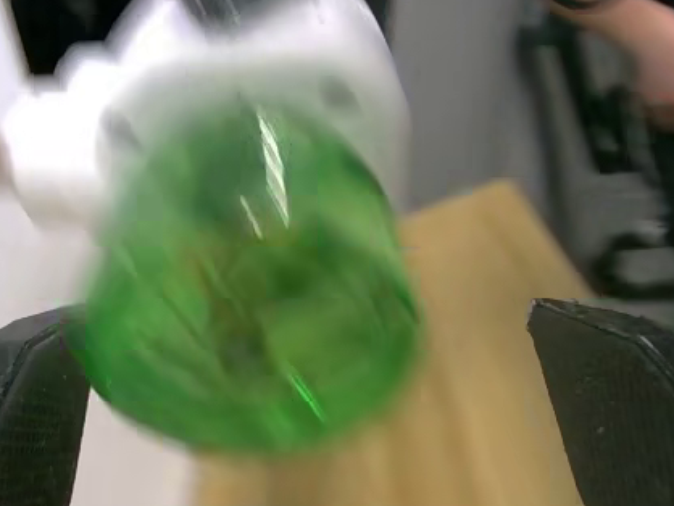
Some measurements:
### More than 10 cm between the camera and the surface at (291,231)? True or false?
false

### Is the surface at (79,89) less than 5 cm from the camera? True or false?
false

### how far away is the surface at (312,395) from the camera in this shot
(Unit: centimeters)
about 8.7 cm

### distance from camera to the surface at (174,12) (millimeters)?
about 116 mm

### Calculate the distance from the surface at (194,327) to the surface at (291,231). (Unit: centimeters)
about 1.8 cm

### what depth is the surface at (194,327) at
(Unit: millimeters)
about 83 mm

